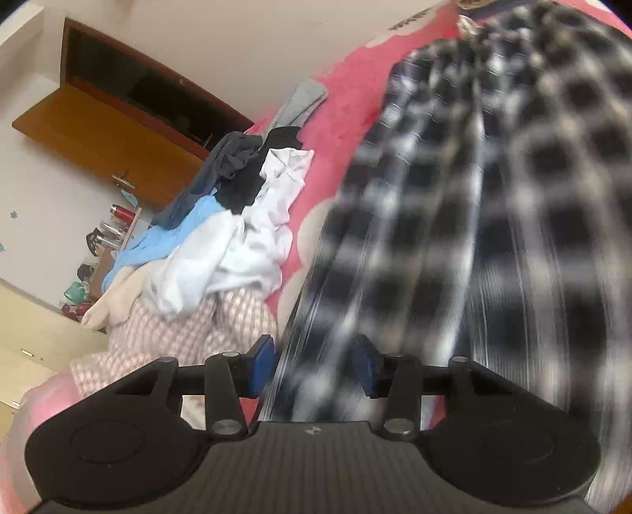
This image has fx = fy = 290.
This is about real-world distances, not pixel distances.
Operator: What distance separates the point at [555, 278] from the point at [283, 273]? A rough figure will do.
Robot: 12 inches or so.
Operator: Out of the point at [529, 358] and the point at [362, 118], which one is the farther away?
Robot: The point at [362, 118] lies farther out.
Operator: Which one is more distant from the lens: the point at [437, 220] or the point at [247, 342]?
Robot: The point at [247, 342] is further.
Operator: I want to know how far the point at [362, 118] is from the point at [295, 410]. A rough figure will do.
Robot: About 16 inches.
